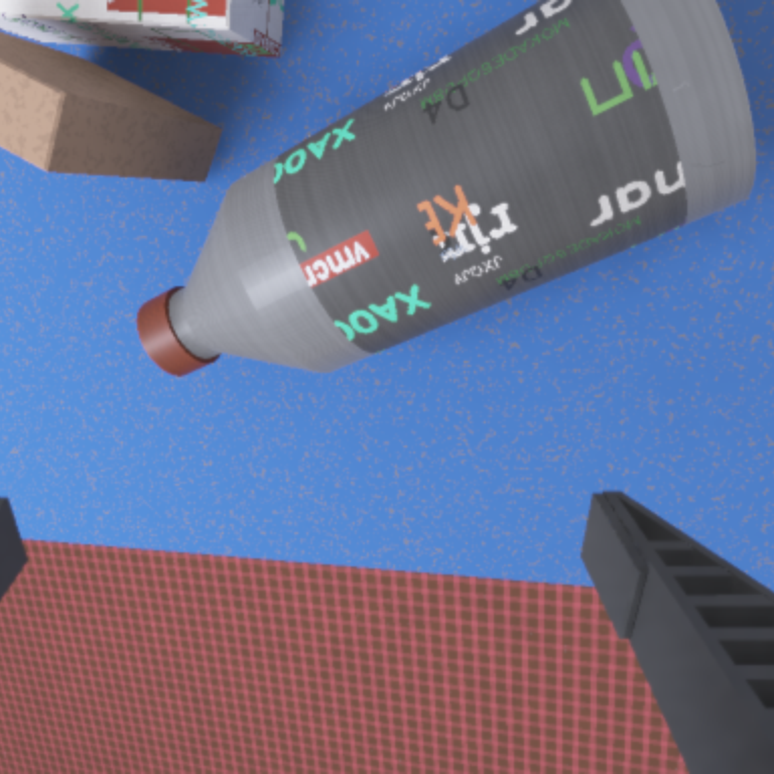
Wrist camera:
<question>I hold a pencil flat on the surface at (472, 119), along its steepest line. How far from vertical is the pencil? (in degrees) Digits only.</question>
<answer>70</answer>
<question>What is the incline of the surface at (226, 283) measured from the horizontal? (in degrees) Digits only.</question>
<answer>32</answer>
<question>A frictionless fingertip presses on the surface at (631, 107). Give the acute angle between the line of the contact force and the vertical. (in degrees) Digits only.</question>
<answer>5</answer>
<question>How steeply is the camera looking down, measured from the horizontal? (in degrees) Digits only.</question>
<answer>69</answer>
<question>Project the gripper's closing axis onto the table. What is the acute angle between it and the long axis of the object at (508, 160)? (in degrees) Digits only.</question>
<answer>25</answer>
